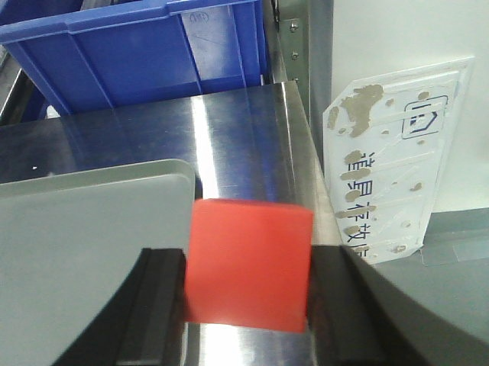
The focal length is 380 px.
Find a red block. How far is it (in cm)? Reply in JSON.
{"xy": [248, 263], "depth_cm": 9.9}
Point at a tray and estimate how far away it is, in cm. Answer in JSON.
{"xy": [92, 229], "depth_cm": 38.3}
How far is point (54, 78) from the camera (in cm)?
51.0
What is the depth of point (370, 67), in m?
0.759
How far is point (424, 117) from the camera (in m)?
0.844
